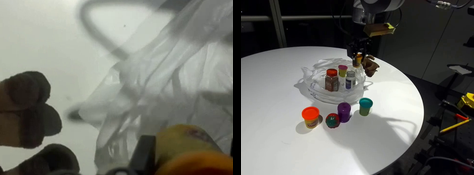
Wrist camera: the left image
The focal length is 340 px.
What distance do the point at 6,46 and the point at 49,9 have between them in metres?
0.045

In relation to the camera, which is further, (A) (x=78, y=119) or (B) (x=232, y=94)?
(A) (x=78, y=119)

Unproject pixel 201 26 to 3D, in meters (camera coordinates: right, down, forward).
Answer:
(0.054, -0.038, 0.218)

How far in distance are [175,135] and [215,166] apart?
0.140ft

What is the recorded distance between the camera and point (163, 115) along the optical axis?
0.265 metres

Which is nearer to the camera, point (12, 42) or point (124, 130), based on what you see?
point (124, 130)

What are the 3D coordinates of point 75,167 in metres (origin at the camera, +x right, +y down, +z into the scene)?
(-0.035, 0.068, 0.290)

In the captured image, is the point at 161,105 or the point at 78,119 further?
the point at 78,119

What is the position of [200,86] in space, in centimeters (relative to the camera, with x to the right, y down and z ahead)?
(6.5, -0.1, 26.4)

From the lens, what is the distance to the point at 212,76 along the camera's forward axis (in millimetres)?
261

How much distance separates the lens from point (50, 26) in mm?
266

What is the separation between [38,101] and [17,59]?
39 mm

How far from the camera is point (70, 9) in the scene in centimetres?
26.0

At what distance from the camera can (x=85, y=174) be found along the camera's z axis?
11.78 inches

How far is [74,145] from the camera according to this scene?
0.957 ft

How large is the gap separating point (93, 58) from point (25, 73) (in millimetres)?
54

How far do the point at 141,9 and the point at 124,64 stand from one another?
42 millimetres

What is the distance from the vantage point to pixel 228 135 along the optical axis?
270mm

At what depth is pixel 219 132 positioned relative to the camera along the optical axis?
27.0 centimetres

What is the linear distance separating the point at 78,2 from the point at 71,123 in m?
0.097

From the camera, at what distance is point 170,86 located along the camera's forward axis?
0.864 ft
